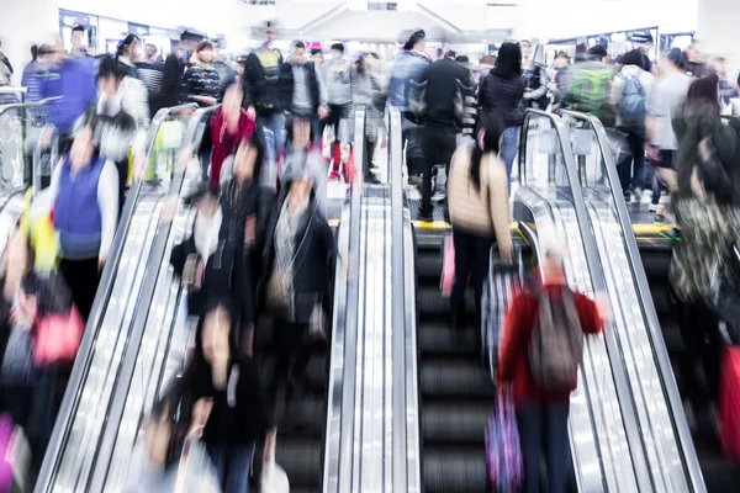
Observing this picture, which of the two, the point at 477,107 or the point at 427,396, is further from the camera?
the point at 477,107

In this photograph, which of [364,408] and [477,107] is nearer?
[364,408]

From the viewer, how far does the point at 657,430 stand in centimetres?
512

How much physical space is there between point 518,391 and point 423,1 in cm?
3830

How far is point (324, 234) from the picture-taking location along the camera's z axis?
5.47 metres

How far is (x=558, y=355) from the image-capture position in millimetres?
4188

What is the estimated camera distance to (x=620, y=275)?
6344mm

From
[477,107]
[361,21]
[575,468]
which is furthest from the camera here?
[361,21]

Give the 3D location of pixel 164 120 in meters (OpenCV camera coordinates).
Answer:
(-1.81, -1.12, 7.65)

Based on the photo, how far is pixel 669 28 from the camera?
17.6 m

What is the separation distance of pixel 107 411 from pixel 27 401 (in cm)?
47

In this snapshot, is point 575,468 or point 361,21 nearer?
point 575,468

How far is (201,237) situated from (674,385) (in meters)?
2.98

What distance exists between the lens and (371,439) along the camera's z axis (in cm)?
513

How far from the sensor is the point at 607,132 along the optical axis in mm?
8734

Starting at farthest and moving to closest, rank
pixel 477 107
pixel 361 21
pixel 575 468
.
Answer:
pixel 361 21
pixel 477 107
pixel 575 468

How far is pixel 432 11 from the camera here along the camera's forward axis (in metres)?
40.4

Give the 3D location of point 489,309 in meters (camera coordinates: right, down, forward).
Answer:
(0.83, 0.44, 6.02)

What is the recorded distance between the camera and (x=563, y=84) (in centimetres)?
895

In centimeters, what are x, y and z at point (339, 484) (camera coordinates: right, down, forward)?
(-17, 135, 490)

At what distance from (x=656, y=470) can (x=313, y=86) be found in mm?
5708

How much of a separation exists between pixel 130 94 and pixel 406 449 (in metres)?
4.29

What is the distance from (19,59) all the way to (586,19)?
1495cm
